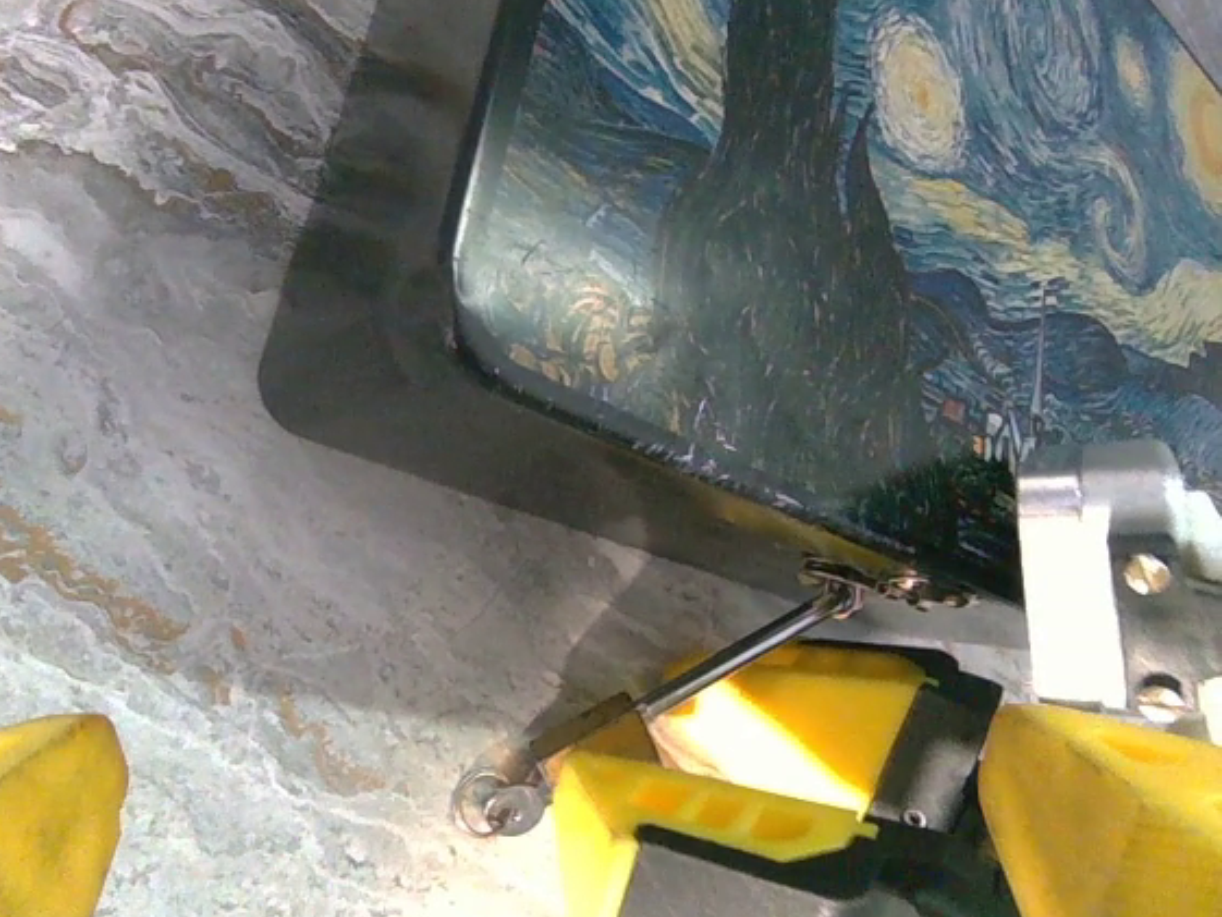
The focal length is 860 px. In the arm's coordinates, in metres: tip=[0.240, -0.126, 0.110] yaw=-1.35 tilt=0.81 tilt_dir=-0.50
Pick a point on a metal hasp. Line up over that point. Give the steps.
Metal hasp: pixel (1118, 539)
Spot straight below the gripper: (272, 663)
Error right in the picture ≈ 0.089 m
Error up in the picture ≈ 0.024 m
Picture right, in the arm's axes = (cos(yaw), sin(yaw)) = (cos(-1.35), sin(-1.35)) = (0.219, -0.976)
Picture up, in the arm's axes = (-sin(yaw), cos(yaw)) = (0.976, 0.219)
Move = error right · picture right + error up · picture up = 0.089 · (0.219, -0.976) + 0.024 · (0.976, 0.219) = (0.043, -0.082) m
Goal = tip + move = (0.240, -0.126) + (0.043, -0.082) = (0.283, -0.208) m
Distance to move = √(0.043² + (-0.082)²) = 0.093 m
Lined up already (within 0.02 m)? 0.093 ≥ 0.02, so no
